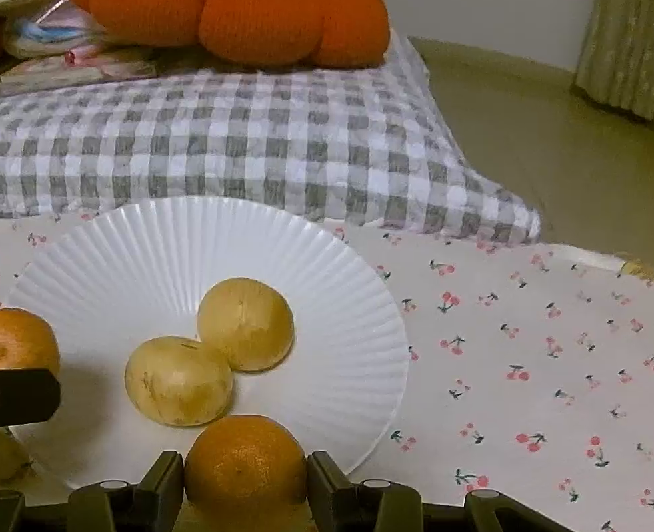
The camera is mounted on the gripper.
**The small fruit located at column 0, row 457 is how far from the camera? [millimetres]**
194mm.

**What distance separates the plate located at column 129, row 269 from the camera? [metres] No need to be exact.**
0.29m.

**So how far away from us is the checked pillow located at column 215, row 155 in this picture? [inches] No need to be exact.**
15in.

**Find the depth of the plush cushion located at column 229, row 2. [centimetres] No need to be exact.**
41cm.

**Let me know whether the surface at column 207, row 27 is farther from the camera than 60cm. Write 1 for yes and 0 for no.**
0

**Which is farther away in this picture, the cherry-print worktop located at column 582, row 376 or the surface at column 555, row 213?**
The surface at column 555, row 213.

